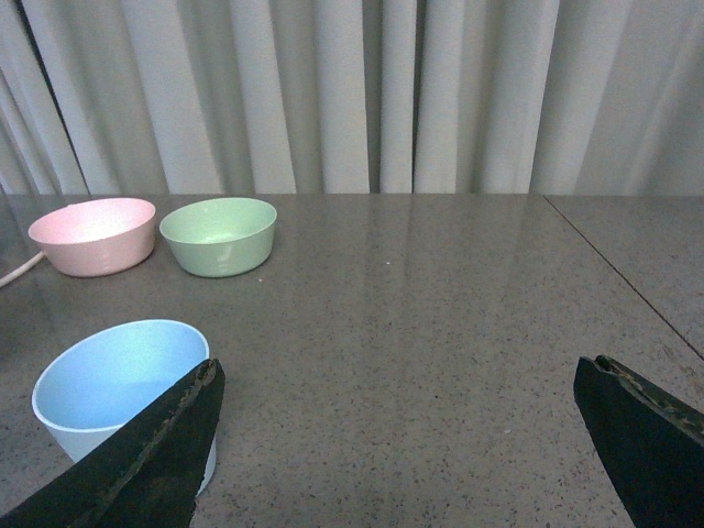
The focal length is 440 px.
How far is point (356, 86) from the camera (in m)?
0.567
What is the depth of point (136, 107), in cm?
59.7
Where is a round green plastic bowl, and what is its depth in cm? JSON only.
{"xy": [209, 228], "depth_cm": 49.6}
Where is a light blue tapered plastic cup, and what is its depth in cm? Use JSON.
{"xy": [113, 373], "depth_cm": 23.5}
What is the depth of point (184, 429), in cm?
8.0
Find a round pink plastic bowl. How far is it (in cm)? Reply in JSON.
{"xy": [81, 246], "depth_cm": 40.4}
